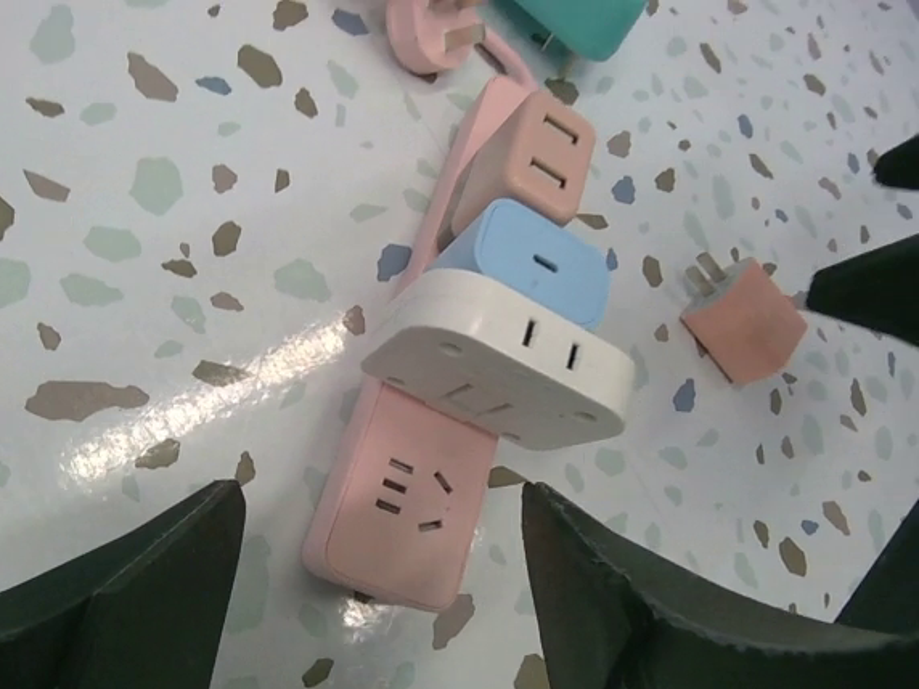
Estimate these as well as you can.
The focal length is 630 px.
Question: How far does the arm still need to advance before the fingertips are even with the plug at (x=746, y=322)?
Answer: The plug at (x=746, y=322): 12.4 cm.

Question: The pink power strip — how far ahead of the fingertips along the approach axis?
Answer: 0.9 cm from the fingertips.

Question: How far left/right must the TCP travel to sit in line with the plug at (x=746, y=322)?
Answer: About 15.5 cm right.

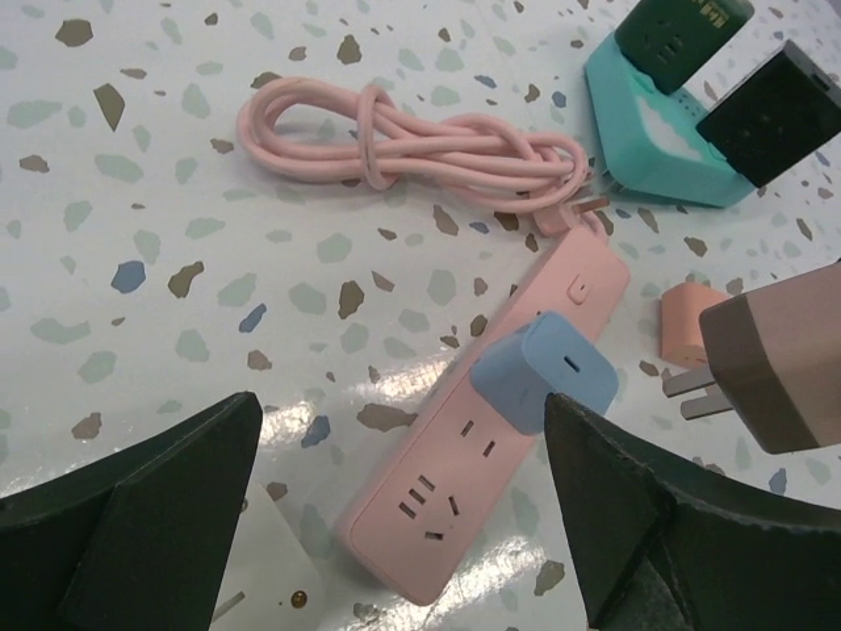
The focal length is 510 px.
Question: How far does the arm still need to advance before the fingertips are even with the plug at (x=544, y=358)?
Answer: The plug at (x=544, y=358): 3.3 cm.

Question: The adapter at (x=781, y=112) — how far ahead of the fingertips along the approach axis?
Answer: 21.1 cm from the fingertips.

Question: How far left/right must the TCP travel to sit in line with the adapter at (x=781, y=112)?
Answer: About 22.0 cm right.

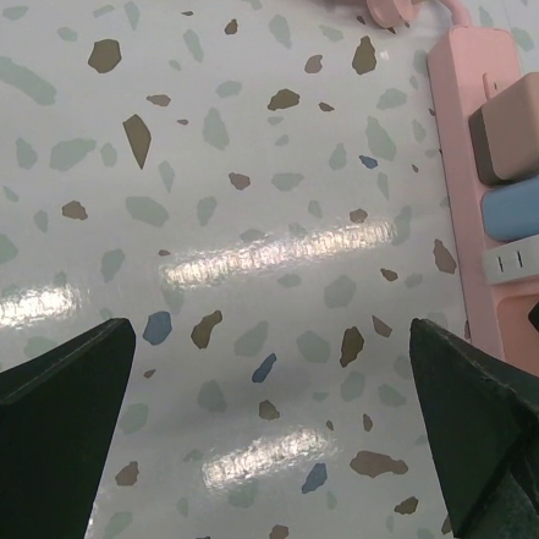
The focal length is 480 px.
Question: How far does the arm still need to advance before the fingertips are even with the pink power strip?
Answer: The pink power strip: 16.9 cm.

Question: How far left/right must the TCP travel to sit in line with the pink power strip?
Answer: About 10.8 cm right.

